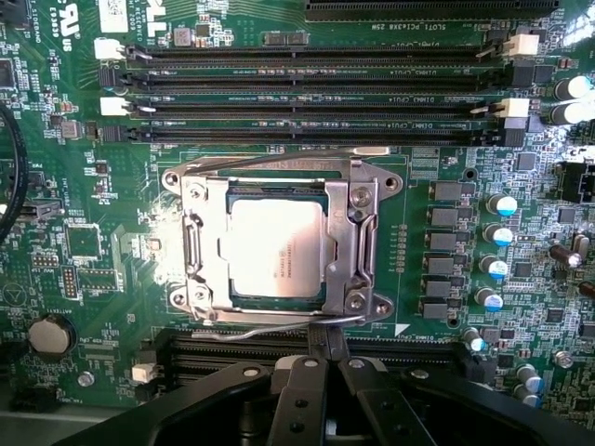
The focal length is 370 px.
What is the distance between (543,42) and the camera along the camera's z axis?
0.451 ft

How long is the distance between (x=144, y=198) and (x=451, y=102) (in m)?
0.135

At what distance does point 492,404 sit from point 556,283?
3.94 inches

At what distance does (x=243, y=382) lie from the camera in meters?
0.095

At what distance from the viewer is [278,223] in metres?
0.152

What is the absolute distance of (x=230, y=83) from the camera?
0.147m

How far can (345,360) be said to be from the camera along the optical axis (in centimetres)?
11.3

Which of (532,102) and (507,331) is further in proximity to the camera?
(507,331)

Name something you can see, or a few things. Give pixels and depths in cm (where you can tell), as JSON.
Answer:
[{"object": "cpu", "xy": [277, 248], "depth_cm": 15.4}, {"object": "metal load plate", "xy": [363, 232], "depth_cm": 15.3}, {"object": "thin wire retention lever", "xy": [270, 326]}]

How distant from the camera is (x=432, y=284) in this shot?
0.153m

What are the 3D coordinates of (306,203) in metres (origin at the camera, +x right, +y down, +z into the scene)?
(0.004, -0.010, 0.150)

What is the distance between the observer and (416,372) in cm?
10.2

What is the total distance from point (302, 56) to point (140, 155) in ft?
0.264

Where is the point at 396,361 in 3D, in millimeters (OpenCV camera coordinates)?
(45, 62, 166)

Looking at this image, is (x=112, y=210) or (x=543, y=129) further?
(x=112, y=210)

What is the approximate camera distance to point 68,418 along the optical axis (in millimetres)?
183

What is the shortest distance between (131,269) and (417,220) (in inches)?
5.18

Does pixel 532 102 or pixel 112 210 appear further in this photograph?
pixel 112 210
